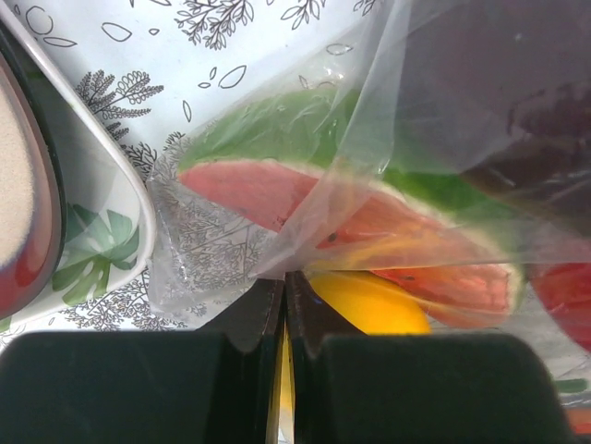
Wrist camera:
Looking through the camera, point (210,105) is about 12.8 cm away.
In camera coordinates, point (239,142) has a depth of 12.8 cm.
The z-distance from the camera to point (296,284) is 11.5 cm.
